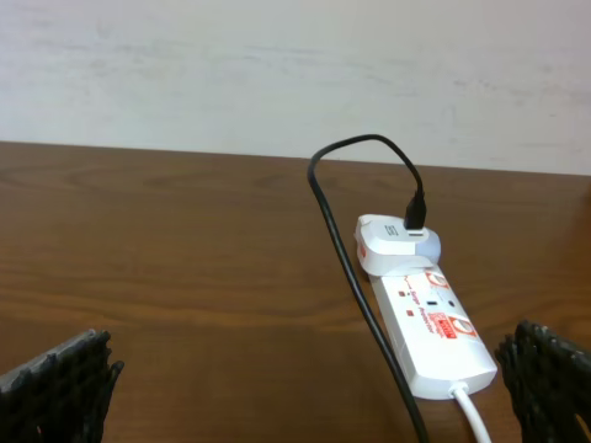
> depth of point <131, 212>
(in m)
0.449 metres or so.
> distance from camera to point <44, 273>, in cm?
The depth is 35.1 centimetres.
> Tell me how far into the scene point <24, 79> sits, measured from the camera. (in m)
It's roughly 0.527 metres from the lens.
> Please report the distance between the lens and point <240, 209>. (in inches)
Somewhere near 18.5 inches.
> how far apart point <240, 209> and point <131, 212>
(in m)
That's roughly 0.122 metres.
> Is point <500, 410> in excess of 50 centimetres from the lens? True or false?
False
